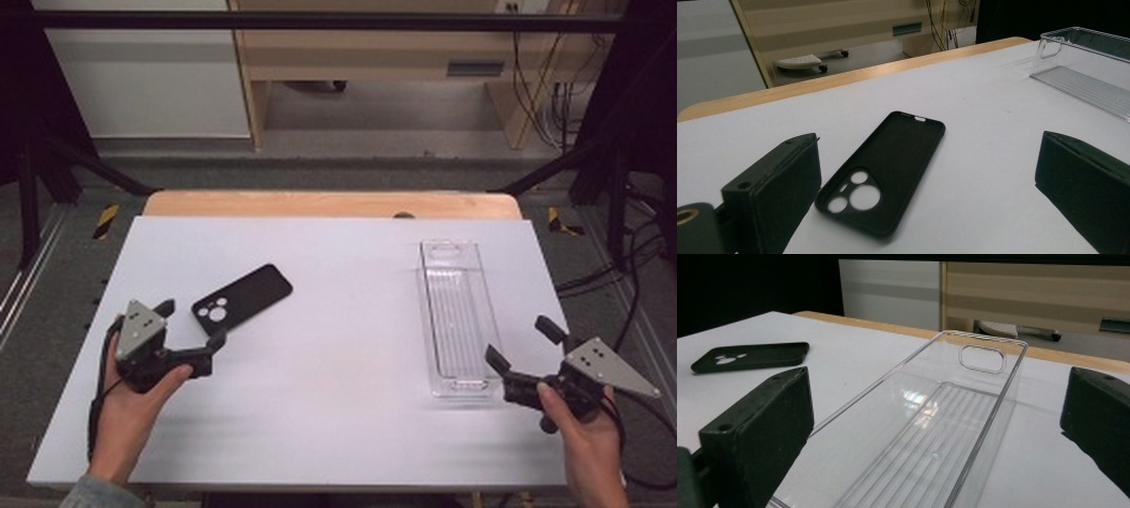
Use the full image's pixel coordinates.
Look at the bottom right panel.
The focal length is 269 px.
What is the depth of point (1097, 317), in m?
1.242
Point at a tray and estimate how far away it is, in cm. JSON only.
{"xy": [947, 416], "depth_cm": 29.2}
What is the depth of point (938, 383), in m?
0.340
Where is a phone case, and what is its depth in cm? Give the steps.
Pixel: (750, 356)
Opposite edges: (695, 361), (807, 352)
Size in the image = sqrt((807 - 695)^2 + (361 - 352)^2) = 112 px
Actual size: about 17.9 cm
Depth = focal length * actual size / size in the image = 269 * 17.9 / 112 = 43.0 cm
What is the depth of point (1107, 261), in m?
0.877
